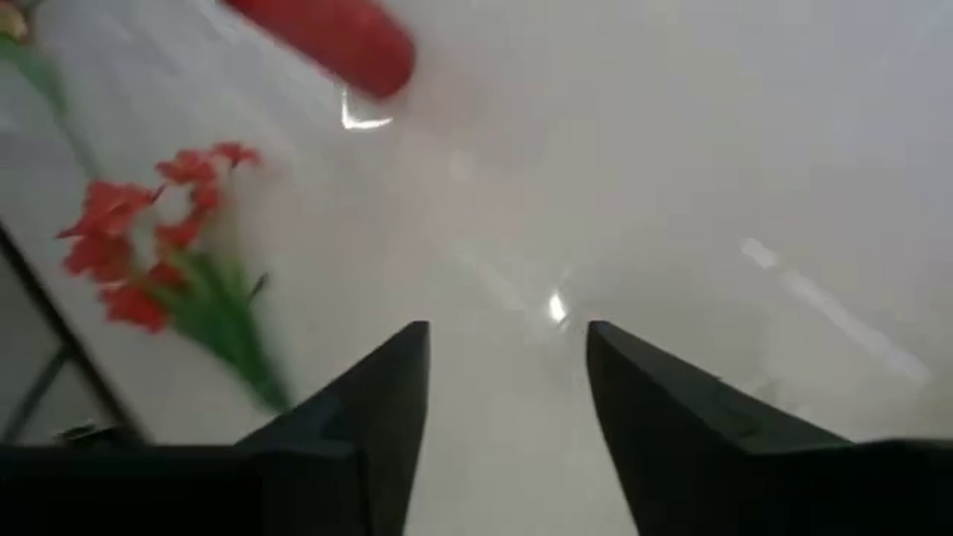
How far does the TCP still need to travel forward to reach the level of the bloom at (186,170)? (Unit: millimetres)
300 mm

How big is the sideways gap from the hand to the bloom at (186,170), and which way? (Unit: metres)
0.245 m left

